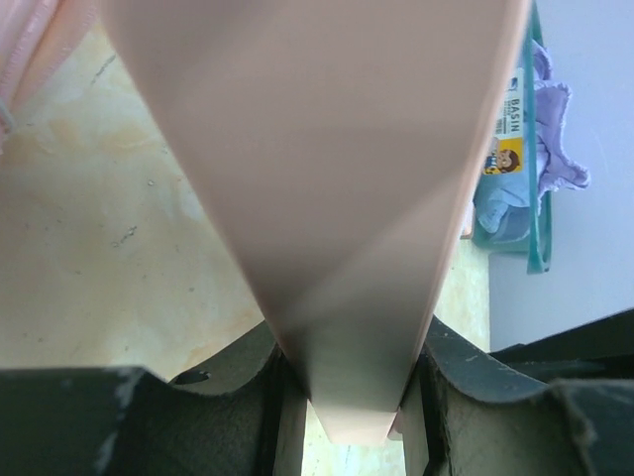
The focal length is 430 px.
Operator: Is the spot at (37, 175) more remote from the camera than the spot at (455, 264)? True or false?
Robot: False.
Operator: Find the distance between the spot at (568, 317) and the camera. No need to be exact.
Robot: 657 millimeters.
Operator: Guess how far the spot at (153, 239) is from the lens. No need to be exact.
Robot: 160 millimeters.
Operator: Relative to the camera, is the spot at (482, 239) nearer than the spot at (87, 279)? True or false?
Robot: False.
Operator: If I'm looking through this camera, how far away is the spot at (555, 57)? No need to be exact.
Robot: 677 millimeters.
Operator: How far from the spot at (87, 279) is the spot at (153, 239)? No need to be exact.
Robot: 26 millimeters.
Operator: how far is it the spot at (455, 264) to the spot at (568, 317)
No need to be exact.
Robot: 314 millimeters.
